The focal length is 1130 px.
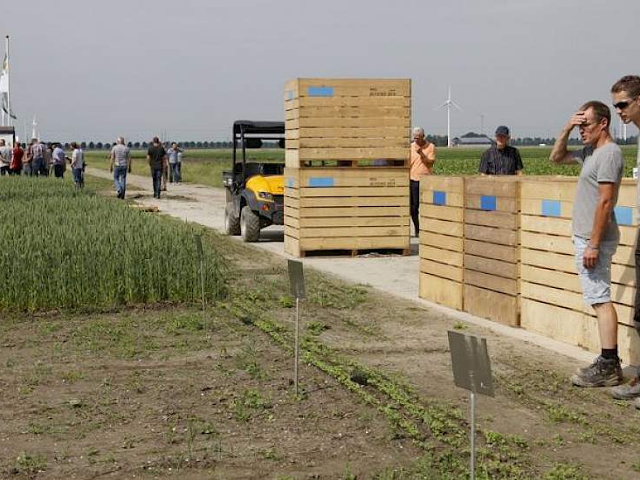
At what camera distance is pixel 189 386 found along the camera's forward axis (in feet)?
25.8

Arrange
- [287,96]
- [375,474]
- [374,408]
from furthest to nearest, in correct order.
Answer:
[287,96], [374,408], [375,474]

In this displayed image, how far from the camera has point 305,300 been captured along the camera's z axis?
12097mm

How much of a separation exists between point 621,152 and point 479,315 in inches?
142

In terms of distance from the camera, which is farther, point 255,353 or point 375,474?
point 255,353

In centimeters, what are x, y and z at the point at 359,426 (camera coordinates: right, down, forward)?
(23, 110, 667)

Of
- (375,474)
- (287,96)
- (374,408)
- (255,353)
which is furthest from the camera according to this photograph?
(287,96)

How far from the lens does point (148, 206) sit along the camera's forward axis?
2823 centimetres

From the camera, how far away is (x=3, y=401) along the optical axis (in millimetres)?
7547

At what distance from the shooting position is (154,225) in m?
13.9

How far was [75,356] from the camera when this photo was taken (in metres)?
9.11

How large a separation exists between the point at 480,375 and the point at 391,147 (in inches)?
473

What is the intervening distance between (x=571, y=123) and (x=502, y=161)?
20.4 ft

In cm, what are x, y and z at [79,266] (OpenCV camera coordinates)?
(-248, 27, 1168)

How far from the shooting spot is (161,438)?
21.2 feet

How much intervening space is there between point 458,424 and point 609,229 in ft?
6.46

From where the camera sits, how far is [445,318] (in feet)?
35.7

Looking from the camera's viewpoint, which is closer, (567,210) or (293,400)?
(293,400)

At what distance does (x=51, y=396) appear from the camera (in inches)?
301

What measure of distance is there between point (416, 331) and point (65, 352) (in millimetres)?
3083

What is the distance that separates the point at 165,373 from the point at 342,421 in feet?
6.51

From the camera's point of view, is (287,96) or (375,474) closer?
(375,474)

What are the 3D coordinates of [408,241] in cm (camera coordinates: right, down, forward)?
(135, 2, 1736)
